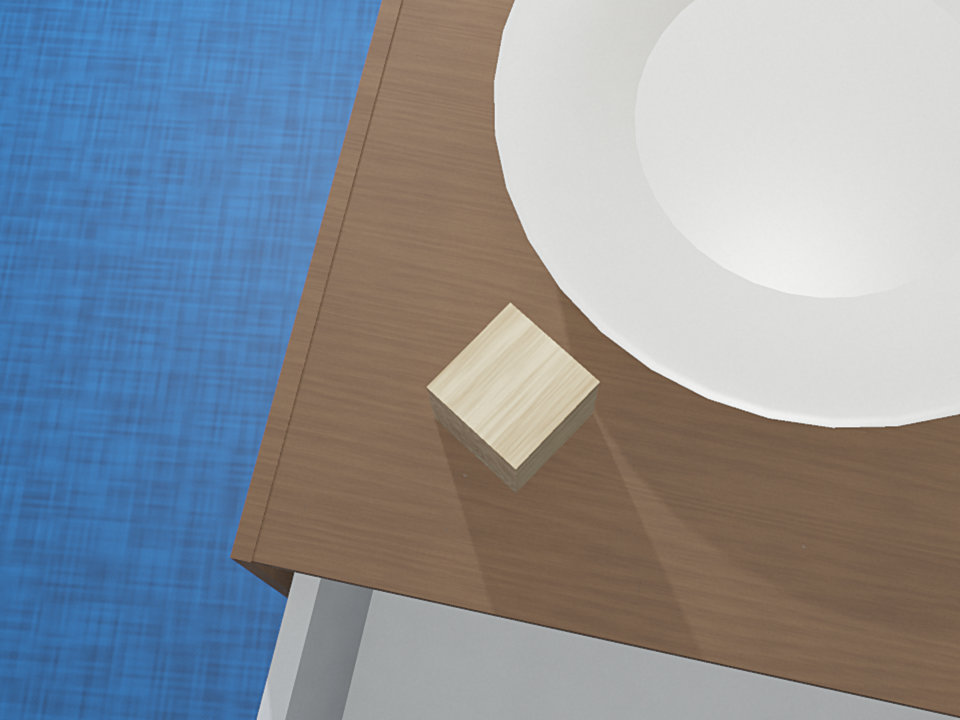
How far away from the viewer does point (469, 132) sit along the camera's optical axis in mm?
393

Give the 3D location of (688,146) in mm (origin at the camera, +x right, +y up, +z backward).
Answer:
(61, 62, -386)

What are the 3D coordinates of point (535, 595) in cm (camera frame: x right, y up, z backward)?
(1.5, -6.3, -35.3)

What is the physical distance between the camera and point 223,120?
0.764 m

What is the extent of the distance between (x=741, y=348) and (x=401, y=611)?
0.684 ft

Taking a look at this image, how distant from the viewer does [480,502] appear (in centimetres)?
36.1

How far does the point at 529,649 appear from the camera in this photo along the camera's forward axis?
1.656 feet

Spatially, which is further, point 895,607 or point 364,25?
point 364,25

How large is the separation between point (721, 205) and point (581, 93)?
52 millimetres

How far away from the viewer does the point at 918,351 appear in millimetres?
357

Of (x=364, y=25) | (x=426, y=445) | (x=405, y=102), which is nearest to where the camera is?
(x=426, y=445)

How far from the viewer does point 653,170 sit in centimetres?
38.4

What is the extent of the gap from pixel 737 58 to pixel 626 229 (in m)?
0.067

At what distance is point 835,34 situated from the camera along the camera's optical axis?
1.296 ft

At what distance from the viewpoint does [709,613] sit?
1.151 feet

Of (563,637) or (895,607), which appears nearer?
(895,607)

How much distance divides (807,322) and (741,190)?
0.044 metres

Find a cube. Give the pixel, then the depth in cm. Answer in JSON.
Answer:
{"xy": [513, 397], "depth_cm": 33.7}
